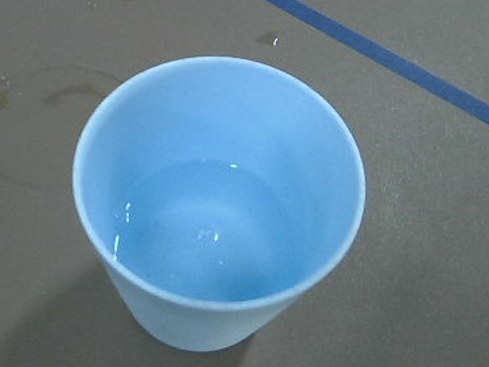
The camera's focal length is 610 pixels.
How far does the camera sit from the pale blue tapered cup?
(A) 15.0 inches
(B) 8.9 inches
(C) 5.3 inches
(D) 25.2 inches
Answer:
(B)
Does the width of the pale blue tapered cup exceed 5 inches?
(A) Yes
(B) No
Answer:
(B)
